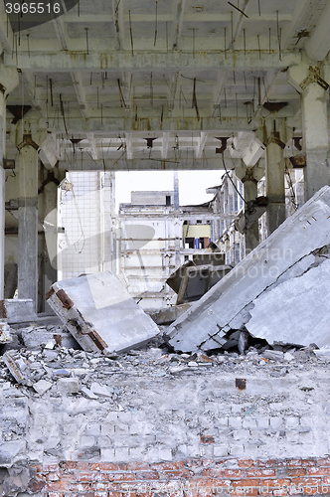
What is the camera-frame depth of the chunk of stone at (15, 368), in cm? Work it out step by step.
Opposite edges: (11, 350), (30, 386)
Physical span across the line of sight ≈ 42.3 cm
Span in the image = √((30 - 11)² + (386 - 350)²) = 41 px
Focal length ≈ 480 px
Depth = focal length × physical span / span in the image = 480 × 42.3 / 41 = 495.2 cm
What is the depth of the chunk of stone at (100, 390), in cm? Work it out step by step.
Opposite edges: (90, 387), (112, 393)
Physical span across the line of sight ≈ 22.4 cm
Span in the image = √((112 - 90)² + (393 - 387)²) = 23 px
Depth = focal length × physical span / span in the image = 480 × 22.4 / 23 = 467.5 cm
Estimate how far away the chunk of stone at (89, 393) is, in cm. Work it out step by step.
Opposite edges: (82, 386), (97, 398)
Physical span across the line of sight ≈ 18.9 cm
Span in the image = √((97 - 82)² + (398 - 386)²) = 19 px
Depth = focal length × physical span / span in the image = 480 × 18.9 / 19 = 477.5 cm
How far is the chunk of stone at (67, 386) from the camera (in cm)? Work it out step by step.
Opposite edges: (56, 385), (79, 385)
Physical span across the line of sight ≈ 21.9 cm
Span in the image = 79 - 56 = 23 px
Depth = focal length × physical span / span in the image = 480 × 21.9 / 23 = 457.0 cm
